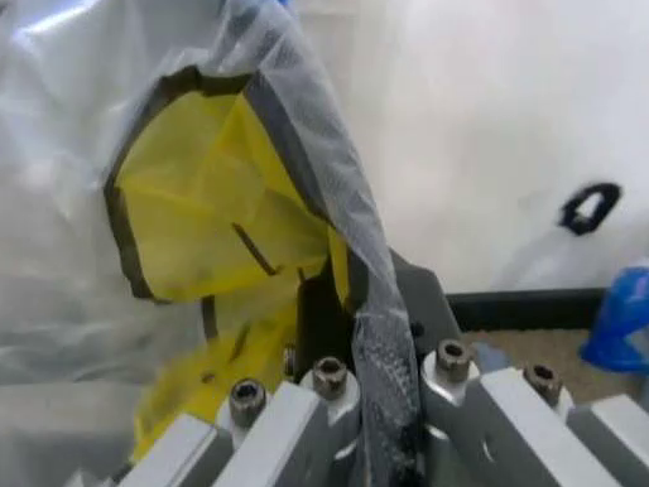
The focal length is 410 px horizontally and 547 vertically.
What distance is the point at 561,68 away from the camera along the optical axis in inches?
13.80

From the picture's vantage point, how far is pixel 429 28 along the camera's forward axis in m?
0.327

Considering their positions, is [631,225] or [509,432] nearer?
[509,432]

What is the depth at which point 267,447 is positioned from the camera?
6.9cm

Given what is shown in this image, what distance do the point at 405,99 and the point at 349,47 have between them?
0.235 feet

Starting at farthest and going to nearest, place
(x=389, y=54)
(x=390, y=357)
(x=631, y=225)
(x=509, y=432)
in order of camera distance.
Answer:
(x=631, y=225) → (x=389, y=54) → (x=390, y=357) → (x=509, y=432)

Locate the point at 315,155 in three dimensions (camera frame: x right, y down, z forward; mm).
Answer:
(-2, -17, 106)

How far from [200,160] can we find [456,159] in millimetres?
307

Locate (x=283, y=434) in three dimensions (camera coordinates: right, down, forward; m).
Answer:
(-0.007, 0.025, 0.072)

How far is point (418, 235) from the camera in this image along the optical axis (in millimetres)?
436

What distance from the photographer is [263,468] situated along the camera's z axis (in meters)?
0.066

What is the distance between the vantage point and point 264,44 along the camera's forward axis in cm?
11.3

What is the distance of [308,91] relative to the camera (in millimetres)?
108

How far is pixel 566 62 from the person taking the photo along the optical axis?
347 millimetres

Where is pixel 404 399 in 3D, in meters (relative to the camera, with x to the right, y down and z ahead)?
(0.018, 0.027, 0.093)

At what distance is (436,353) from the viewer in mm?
97

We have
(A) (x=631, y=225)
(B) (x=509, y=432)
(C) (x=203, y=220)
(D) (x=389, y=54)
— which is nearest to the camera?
(B) (x=509, y=432)

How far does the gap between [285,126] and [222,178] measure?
3.2 centimetres

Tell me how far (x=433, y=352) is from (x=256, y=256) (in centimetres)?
6.5

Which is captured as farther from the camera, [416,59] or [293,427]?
[416,59]

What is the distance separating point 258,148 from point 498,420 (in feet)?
0.275

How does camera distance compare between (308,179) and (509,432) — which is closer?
(509,432)
